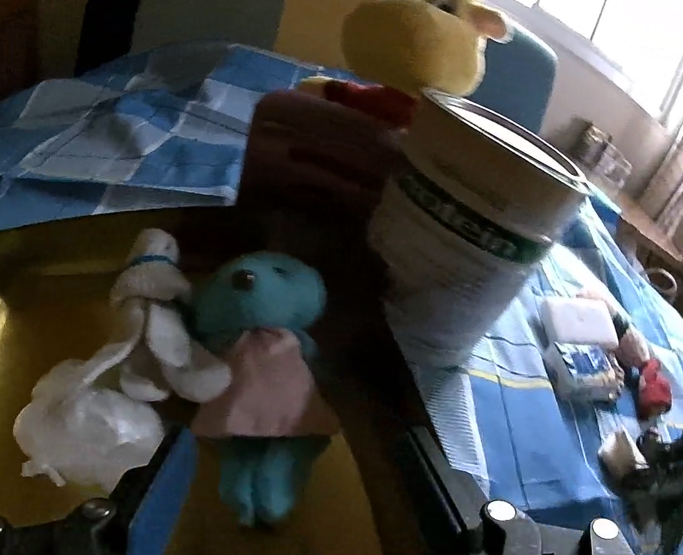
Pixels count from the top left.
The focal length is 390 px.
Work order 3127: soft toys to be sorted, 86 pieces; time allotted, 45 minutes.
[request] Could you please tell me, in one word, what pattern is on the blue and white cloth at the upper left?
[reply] Checkered
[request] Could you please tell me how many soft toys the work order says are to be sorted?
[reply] 86 pieces
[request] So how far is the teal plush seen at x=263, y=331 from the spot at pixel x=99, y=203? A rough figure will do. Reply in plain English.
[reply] Straight-line distance, the teal plush seen at x=263, y=331 to the spot at pixel x=99, y=203: 0.24 m.
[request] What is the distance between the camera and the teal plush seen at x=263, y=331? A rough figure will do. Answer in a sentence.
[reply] The depth of the teal plush seen at x=263, y=331 is 0.19 m.
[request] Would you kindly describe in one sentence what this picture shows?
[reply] A gripper's jaws are near a tray holding soft toys and a crumpled white plastic bag, with a large tin, a yellow plush toy and other small items on blue fabric around it.
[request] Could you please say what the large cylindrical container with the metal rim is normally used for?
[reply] Storing a powdered product
